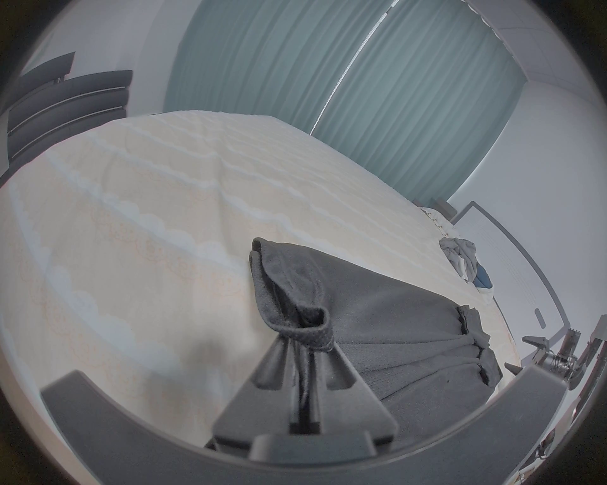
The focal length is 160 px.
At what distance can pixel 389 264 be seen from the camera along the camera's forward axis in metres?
0.247

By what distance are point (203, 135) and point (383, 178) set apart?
1.657 m

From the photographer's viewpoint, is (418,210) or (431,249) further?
(418,210)

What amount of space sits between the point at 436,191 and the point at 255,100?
2076mm

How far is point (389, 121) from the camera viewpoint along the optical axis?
1.132 meters

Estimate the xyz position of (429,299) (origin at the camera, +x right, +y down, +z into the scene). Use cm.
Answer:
(19.7, 8.8, 20.8)

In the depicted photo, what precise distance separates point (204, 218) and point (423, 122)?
6.079 feet

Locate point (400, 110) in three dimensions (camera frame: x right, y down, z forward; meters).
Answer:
(0.858, -1.165, 1.044)

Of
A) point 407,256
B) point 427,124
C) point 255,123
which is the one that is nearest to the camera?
point 407,256

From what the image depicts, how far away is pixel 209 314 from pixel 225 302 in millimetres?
13

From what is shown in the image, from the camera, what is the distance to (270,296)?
0.104m

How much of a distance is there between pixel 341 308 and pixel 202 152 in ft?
0.904

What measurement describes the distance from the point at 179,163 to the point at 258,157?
0.494 feet

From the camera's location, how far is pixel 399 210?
0.618 metres

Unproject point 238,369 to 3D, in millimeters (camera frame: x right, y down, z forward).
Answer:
(-36, 71, 74)

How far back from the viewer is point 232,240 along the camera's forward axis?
0.134 m

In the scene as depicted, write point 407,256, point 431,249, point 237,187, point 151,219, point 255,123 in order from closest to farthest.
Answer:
point 151,219
point 237,187
point 407,256
point 431,249
point 255,123

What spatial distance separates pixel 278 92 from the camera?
3.582ft

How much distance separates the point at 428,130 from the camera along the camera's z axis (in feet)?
3.602

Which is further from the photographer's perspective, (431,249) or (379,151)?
(379,151)

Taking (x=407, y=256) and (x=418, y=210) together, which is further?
(x=418, y=210)

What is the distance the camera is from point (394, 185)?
59.72 inches

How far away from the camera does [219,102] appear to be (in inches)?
44.97
